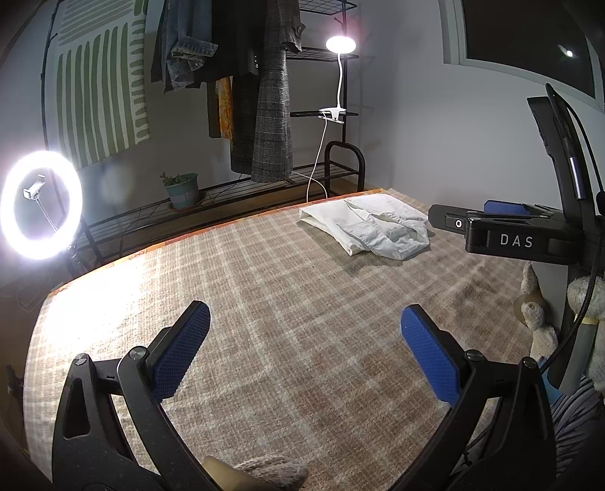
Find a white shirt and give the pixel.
(367, 227)

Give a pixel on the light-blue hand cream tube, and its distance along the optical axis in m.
Not visible

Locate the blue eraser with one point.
Not in view

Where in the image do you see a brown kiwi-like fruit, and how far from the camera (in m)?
No brown kiwi-like fruit visible

